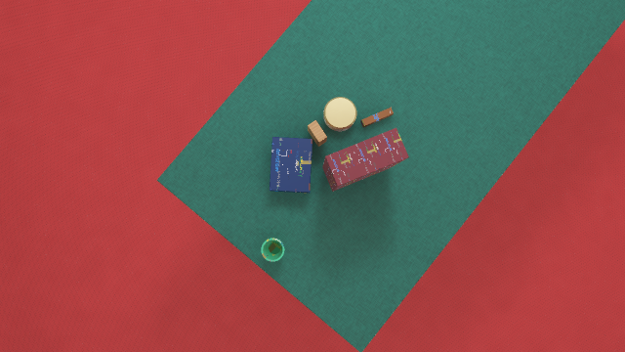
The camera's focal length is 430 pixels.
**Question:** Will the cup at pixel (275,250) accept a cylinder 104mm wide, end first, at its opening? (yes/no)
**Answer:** No

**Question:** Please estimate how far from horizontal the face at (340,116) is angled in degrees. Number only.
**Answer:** 0

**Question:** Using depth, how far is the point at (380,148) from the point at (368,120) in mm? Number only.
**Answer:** 225

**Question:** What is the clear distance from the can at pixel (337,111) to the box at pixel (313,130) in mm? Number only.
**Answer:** 25

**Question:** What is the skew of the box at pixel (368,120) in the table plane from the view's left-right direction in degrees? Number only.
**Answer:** 24

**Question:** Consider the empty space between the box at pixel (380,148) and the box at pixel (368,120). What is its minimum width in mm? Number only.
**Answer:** 56

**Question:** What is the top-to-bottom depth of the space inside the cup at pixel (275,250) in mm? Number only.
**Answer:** 54

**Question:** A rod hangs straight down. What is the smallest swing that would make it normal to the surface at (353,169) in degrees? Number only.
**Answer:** 0

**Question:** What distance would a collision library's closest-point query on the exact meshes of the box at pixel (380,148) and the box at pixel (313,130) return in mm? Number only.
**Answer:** 54

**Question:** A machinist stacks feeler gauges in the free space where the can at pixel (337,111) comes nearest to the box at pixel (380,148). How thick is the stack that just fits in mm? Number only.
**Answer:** 67

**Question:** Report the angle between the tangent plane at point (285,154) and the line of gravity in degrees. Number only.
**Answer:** 90

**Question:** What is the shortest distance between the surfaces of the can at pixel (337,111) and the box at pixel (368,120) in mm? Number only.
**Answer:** 14

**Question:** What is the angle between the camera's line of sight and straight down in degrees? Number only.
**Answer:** 5

